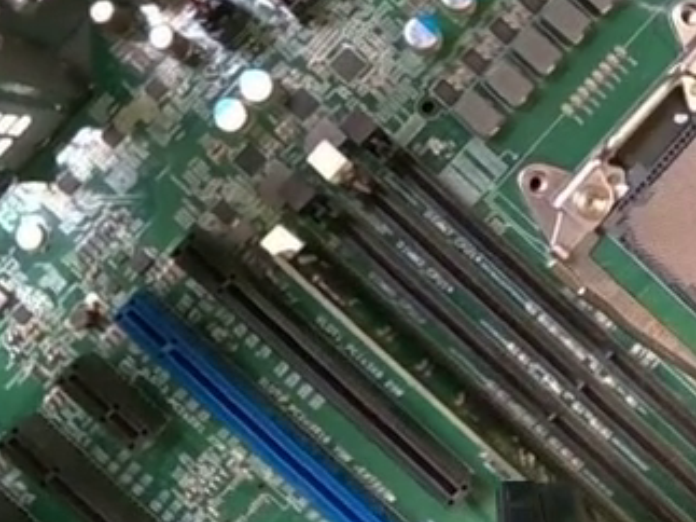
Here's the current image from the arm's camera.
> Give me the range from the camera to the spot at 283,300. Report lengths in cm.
21.3 centimetres
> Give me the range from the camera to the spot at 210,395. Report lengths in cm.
20.8 centimetres
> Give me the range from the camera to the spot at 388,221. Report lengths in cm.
20.3 centimetres
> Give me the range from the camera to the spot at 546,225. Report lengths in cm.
20.3 centimetres
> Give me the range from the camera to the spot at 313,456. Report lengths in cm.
20.8 centimetres
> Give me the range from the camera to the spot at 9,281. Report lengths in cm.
22.4 centimetres
